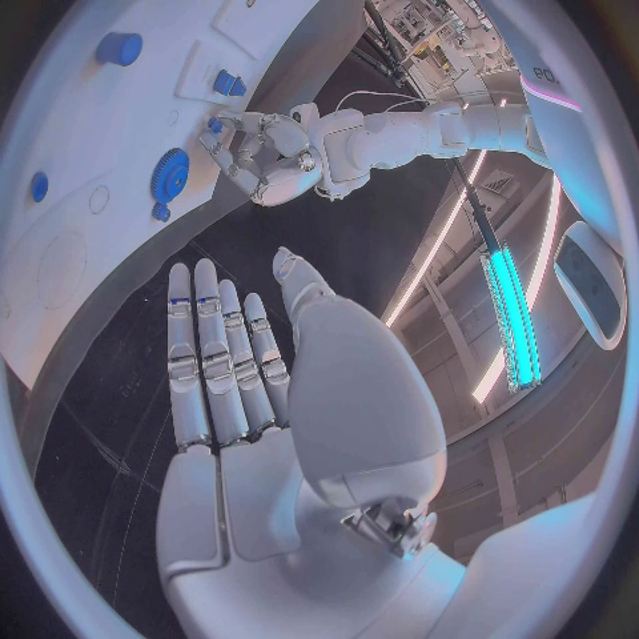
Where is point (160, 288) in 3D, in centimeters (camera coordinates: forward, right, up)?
(71.1, -77.7, 12.4)

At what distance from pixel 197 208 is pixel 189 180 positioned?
9.3cm

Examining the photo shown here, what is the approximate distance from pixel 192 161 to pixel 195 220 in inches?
5.85

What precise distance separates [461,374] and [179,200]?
2.599m

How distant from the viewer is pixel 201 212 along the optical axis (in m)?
0.327

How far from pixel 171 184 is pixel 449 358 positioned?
263.3cm

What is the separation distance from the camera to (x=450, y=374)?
5.986 ft

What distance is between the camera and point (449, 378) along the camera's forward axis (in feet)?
5.988

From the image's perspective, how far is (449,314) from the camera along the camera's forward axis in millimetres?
1755

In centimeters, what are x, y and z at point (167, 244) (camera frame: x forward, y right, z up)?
(25.8, -27.3, 11.1)

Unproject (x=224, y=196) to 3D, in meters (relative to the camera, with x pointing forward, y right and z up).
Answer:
(0.393, -0.233, 0.256)

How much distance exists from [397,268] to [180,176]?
1.215 metres

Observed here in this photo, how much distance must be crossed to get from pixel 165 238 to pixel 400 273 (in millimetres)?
1237

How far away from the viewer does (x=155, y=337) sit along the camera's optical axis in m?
0.609

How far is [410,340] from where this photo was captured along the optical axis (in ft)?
7.945

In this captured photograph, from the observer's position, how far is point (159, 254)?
24.6cm

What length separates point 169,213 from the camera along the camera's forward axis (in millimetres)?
185

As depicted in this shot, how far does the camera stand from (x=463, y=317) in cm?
188.8
